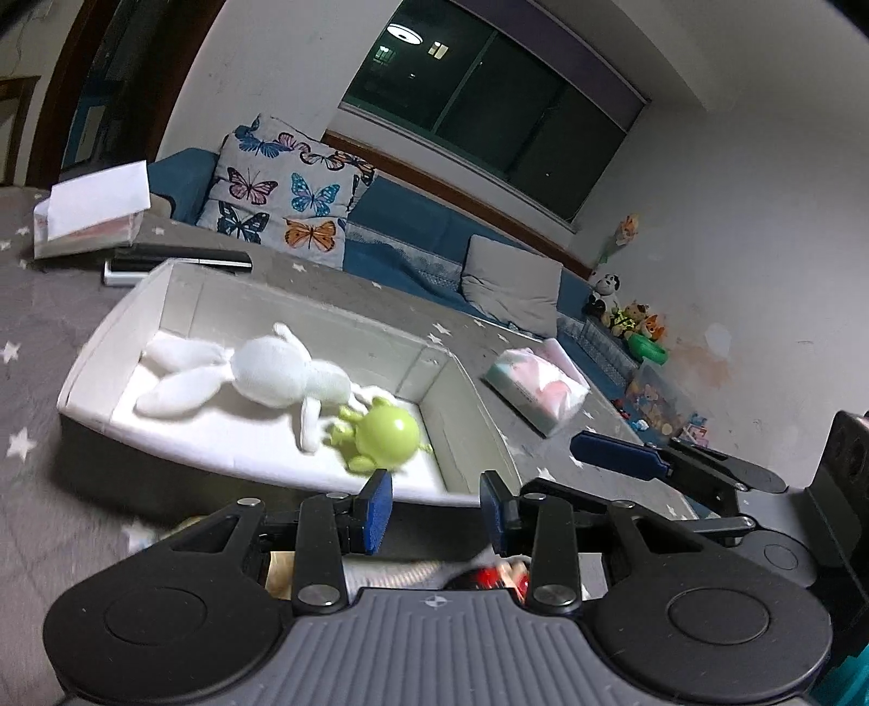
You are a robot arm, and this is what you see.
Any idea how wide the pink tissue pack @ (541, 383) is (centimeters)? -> roughly 12.2 cm
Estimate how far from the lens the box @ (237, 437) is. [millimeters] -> About 263 mm.
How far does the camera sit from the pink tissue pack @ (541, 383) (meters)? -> Depth: 0.503 m.
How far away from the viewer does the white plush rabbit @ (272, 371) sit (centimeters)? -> Depth: 26.5 cm.
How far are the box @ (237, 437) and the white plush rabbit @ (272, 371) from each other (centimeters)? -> That's roughly 5.6 cm.
